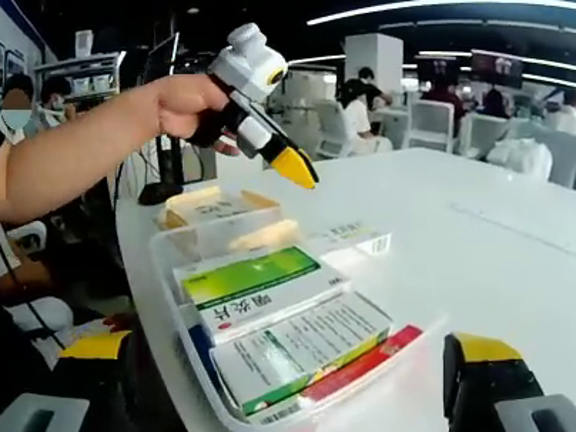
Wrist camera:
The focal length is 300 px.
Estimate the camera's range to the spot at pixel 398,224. around 48.1 centimeters
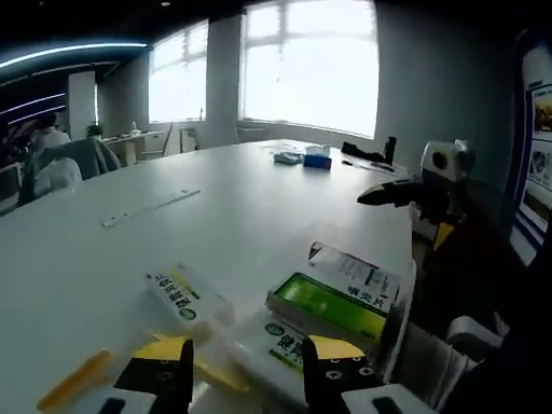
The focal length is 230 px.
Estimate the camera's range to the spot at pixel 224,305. around 23.1 centimeters
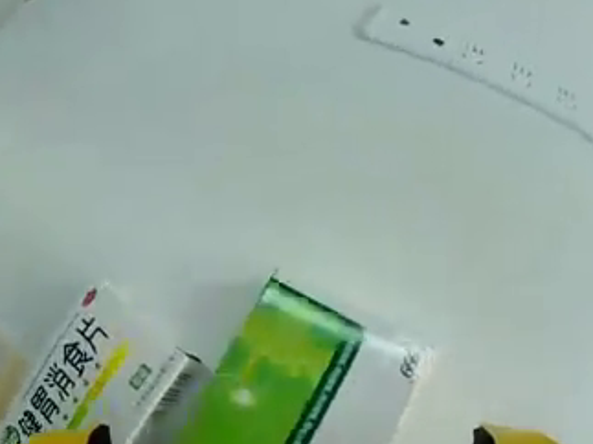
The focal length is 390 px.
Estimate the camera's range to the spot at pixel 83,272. around 20.1 centimeters
